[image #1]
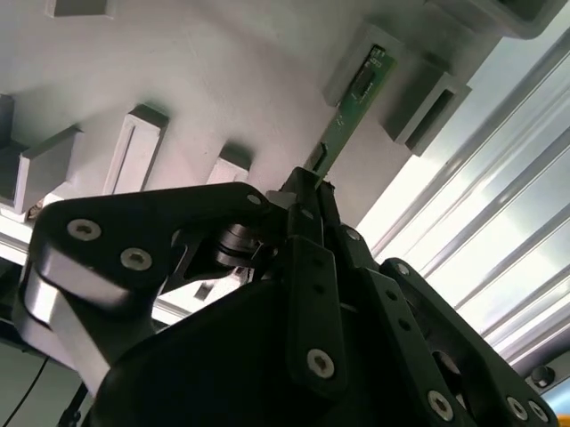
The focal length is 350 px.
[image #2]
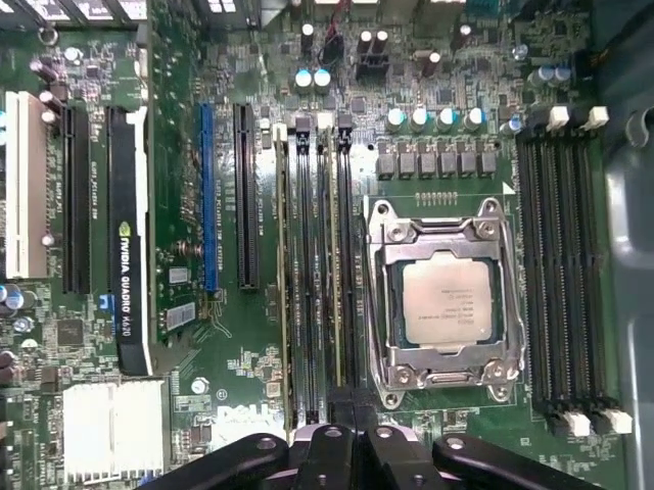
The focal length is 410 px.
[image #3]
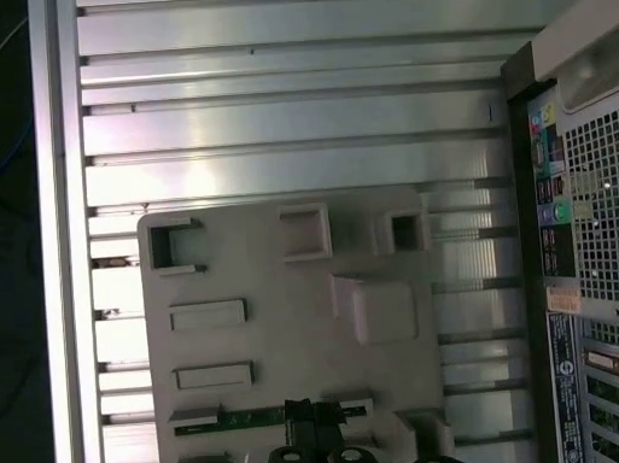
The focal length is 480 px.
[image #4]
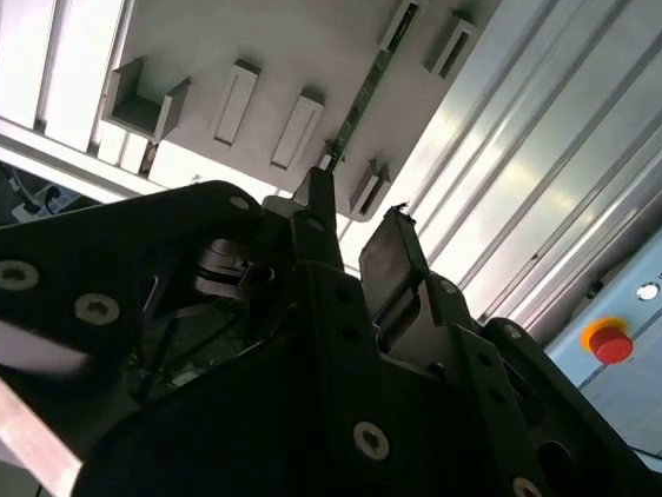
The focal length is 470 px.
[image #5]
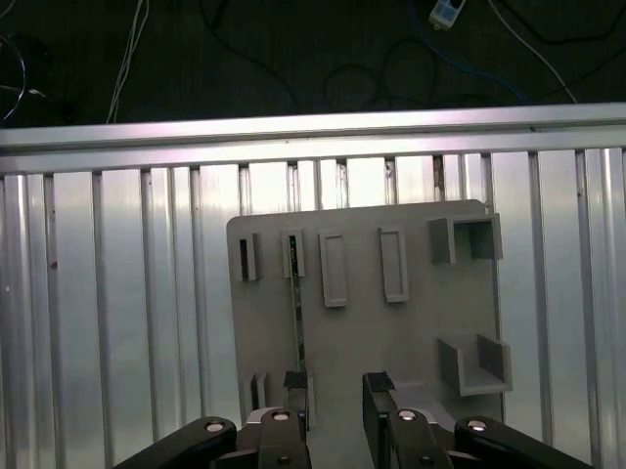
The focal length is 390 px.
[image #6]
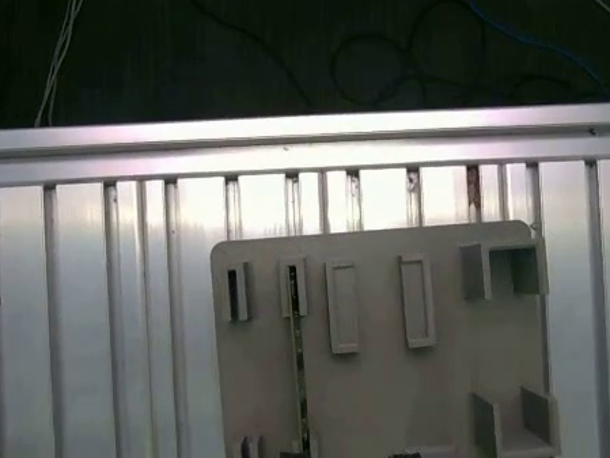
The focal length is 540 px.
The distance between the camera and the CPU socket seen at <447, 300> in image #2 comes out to 19.6 centimetres.
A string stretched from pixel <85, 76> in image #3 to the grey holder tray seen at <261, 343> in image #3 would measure 24.7 centimetres.
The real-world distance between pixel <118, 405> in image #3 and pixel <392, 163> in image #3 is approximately 28.1 centimetres.
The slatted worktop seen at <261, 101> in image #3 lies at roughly 37.5 centimetres from the camera.
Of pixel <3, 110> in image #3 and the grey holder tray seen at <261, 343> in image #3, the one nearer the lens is the grey holder tray seen at <261, 343> in image #3.
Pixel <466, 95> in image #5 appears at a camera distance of 116.5 centimetres.
